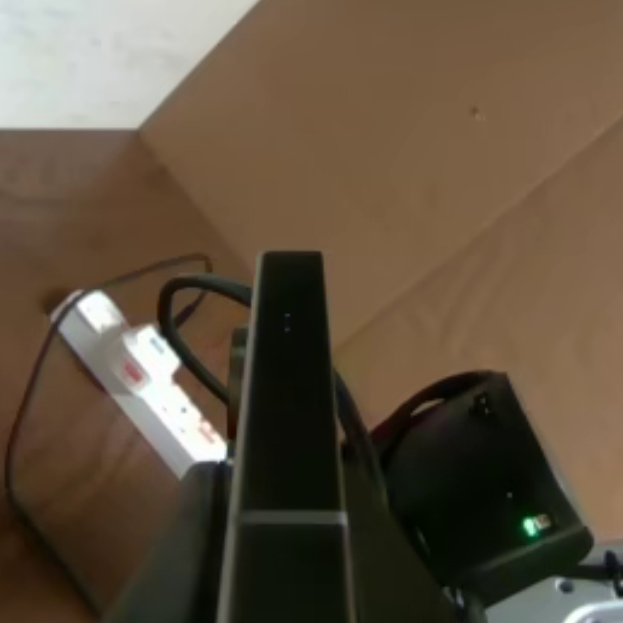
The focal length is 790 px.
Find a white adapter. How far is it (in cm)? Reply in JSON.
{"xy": [126, 351], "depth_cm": 63.2}
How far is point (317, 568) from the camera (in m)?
0.07
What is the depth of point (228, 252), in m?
1.06
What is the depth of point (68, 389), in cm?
62.3
